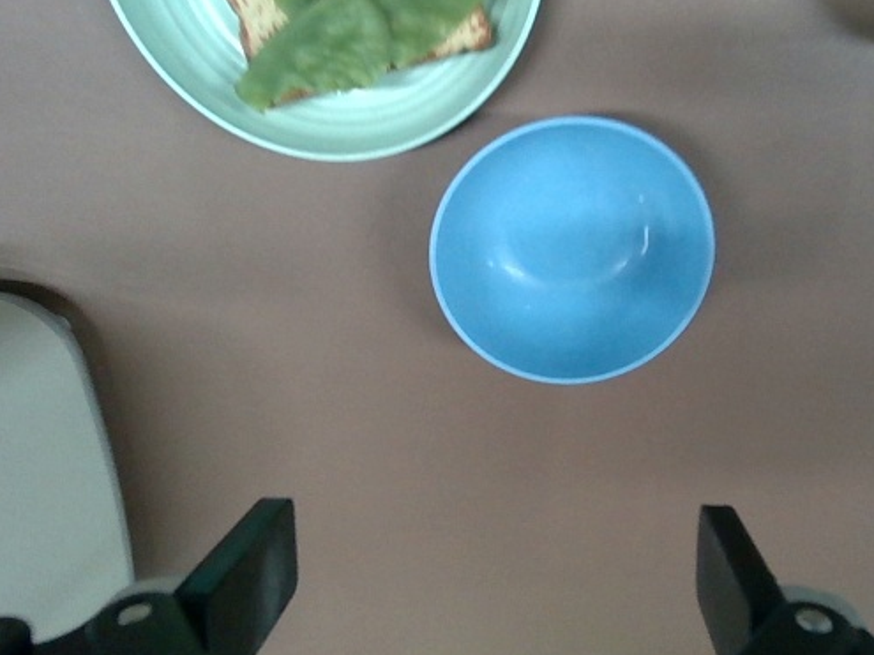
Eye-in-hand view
* **sideways and up-down fingertip shift to the blue bowl at pixel column 572, row 249:** 0.027 m to the right and 0.062 m up.
* **the blue bowl at pixel column 572, row 249 distance from viewpoint:** 0.372 m.
